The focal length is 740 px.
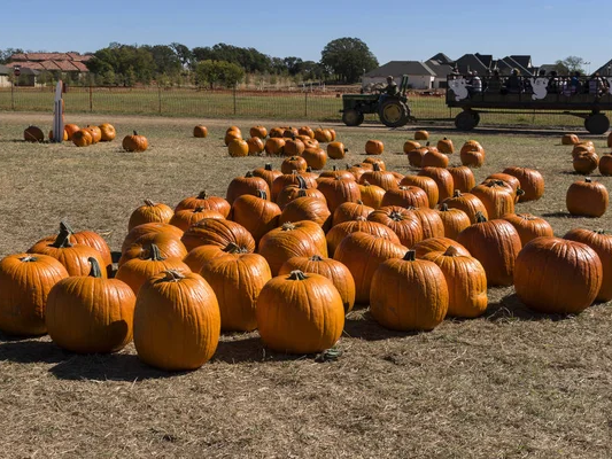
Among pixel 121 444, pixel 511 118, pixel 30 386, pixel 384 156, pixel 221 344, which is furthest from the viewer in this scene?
pixel 511 118

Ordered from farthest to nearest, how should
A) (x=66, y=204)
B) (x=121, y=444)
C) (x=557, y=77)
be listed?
1. (x=557, y=77)
2. (x=66, y=204)
3. (x=121, y=444)

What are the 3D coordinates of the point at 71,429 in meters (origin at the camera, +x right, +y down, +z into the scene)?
(-1.23, 1.05, 3.89)

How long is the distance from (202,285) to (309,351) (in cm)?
87

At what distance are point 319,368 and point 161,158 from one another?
40.8ft

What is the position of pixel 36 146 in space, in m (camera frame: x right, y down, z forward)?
(-6.73, -2.08, 18.50)

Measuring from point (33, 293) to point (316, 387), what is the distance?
7.31 ft

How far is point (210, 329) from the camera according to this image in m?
4.80

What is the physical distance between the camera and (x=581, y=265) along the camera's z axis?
19.7ft

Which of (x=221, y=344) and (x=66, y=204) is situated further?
(x=66, y=204)

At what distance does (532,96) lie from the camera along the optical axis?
26.5 metres

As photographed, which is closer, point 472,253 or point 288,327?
point 288,327

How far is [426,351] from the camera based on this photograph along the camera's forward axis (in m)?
5.15

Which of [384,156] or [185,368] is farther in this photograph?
[384,156]

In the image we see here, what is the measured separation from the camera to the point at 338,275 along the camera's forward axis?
5.68m

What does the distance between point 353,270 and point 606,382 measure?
7.51ft

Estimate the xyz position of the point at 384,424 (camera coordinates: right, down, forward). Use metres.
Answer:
(0.42, 1.05, 4.00)

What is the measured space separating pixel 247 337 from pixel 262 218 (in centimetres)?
234

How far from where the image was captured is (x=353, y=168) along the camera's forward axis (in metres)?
10.9

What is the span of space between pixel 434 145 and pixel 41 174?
11.4m

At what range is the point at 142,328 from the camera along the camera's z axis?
4.75 m

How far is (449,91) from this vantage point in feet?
90.9

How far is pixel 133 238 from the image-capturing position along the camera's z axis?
6747 millimetres
